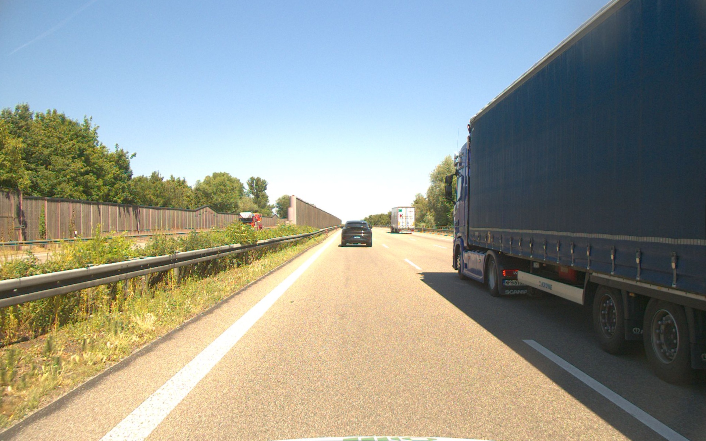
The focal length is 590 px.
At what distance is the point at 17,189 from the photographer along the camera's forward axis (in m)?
45.6

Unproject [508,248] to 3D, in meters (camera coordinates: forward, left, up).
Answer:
(11.51, -2.91, -0.58)

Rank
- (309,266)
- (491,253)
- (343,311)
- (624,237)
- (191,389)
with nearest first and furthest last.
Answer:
(191,389), (624,237), (343,311), (491,253), (309,266)

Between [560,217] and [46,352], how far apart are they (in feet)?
23.1

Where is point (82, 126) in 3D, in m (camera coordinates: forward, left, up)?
(56.85, 26.42, 8.23)

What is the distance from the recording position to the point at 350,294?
12.9 m

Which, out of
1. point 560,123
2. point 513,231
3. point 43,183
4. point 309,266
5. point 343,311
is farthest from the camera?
point 43,183

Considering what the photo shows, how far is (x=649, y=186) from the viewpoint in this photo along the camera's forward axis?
624 cm

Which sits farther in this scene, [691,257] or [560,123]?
[560,123]

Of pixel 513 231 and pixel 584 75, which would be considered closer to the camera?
pixel 584 75

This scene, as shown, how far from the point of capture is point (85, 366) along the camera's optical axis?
609cm

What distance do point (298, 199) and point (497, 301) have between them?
131 ft

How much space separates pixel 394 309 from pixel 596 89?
4.90 metres

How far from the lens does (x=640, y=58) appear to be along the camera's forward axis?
255 inches

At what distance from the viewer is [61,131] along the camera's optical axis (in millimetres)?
53102

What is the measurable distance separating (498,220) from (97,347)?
27.0ft

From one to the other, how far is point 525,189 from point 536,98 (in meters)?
1.55

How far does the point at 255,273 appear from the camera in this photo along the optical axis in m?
16.7

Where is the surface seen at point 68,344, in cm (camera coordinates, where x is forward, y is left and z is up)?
(702, 344, -144)

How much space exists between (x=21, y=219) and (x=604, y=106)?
151 feet

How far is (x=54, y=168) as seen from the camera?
4919 cm

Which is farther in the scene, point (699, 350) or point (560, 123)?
point (560, 123)

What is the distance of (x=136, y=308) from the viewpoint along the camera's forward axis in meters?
9.08
